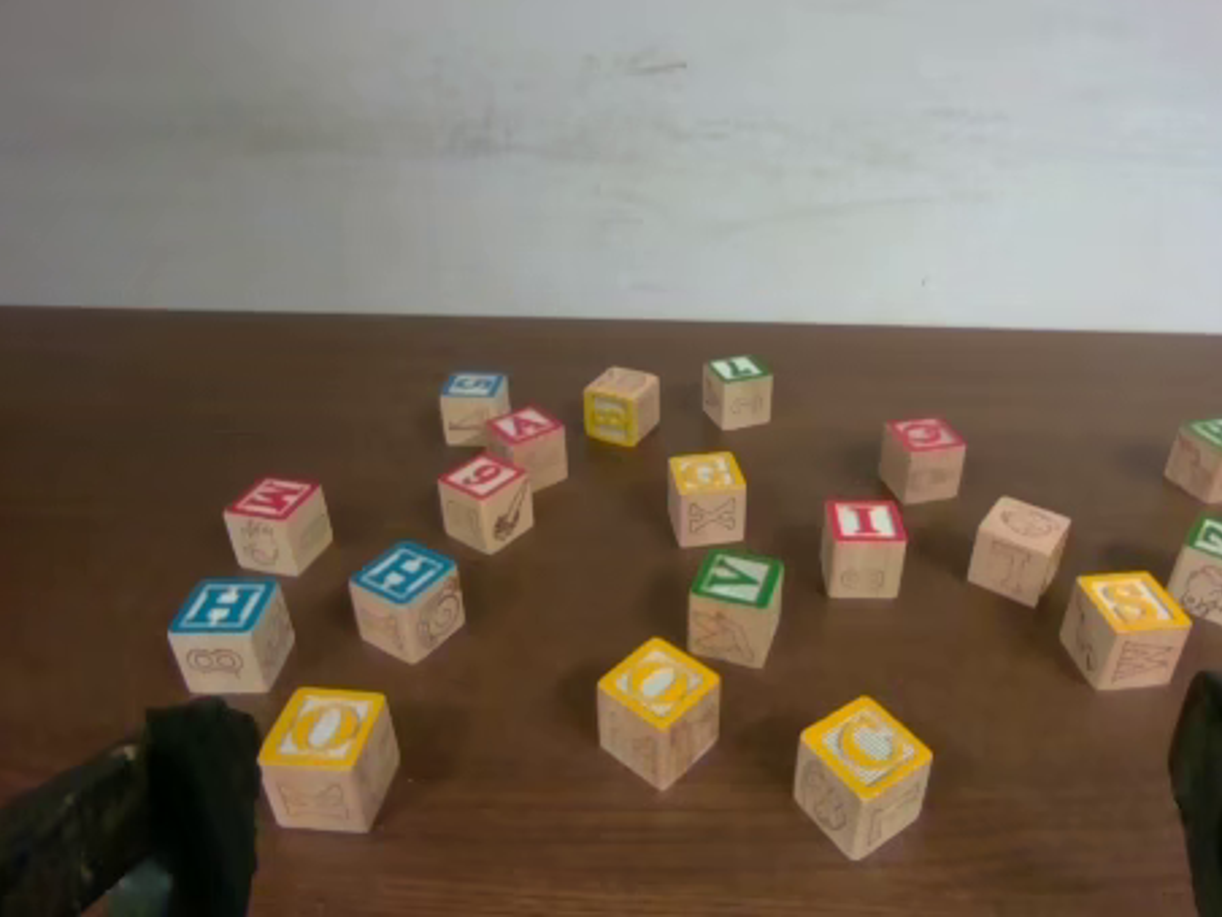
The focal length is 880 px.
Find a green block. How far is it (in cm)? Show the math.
Position in the image: (736, 580)
Edge pixels: (701, 568), (775, 586)
Size in pixels = √((775 - 701)² + (586 - 568)²) = 76 px
Physical size ≈ 2.9 cm
Depth = focal length × physical size / size in pixels = 880 × 2.9 / 76 = 33.6 cm
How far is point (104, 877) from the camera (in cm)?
7.5
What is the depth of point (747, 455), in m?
0.472
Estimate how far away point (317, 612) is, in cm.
36.3
